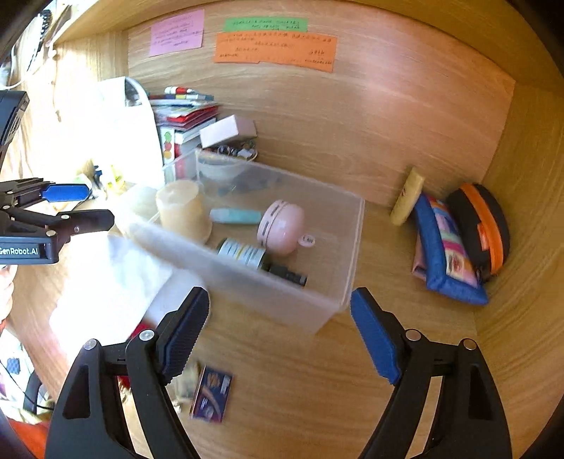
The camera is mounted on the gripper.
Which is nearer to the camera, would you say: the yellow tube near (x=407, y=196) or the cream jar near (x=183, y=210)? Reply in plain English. Of the yellow tube near (x=407, y=196) and the cream jar near (x=183, y=210), the lower depth value goes to the cream jar.
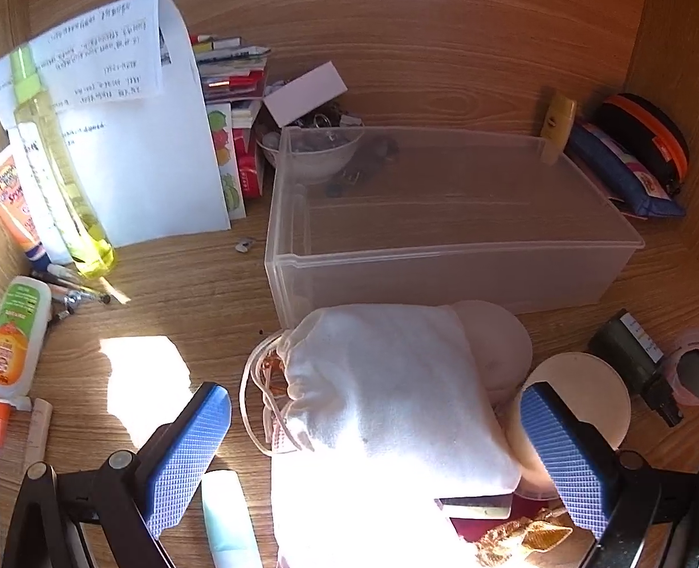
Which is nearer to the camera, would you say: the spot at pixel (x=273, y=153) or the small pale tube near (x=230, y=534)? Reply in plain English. Of the spot at pixel (x=273, y=153) and the small pale tube near (x=230, y=534), the lower depth value goes to the small pale tube near (x=230, y=534).
